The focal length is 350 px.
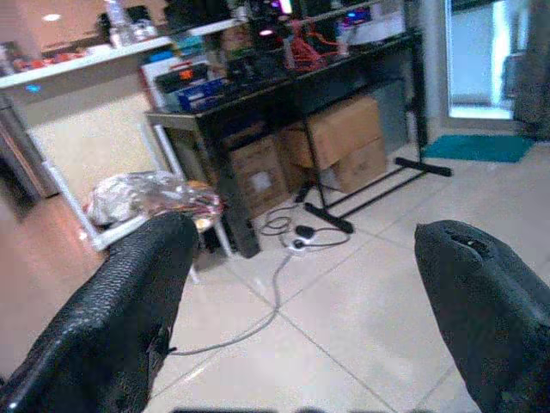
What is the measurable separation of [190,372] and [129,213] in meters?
0.83

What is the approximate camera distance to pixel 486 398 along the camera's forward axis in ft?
0.23

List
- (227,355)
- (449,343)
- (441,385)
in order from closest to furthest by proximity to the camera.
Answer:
(449,343) → (441,385) → (227,355)

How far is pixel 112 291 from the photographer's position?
0.211 feet

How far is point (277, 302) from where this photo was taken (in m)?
1.30

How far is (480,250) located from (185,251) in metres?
0.07

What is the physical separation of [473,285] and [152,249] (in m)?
0.07

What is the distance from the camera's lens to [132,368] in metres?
0.07

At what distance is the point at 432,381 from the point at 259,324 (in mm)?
565

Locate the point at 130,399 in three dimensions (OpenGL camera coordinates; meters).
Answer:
(-0.029, -0.037, -0.066)

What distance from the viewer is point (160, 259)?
7.5 centimetres

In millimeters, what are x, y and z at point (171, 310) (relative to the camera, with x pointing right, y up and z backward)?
(-24, -23, -78)

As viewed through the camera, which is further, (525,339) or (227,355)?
(227,355)

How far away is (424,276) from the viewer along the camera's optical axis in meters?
0.10

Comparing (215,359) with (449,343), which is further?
(215,359)

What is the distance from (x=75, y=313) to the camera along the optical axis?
6.0 centimetres

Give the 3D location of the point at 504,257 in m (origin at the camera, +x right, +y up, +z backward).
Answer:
(0.046, -0.010, -0.071)

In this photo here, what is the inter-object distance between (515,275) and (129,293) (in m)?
0.07

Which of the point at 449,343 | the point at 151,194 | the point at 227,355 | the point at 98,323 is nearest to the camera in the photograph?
the point at 98,323

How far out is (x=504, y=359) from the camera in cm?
6.5

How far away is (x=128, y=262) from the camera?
0.07m

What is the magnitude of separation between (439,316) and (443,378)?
1.00 meters
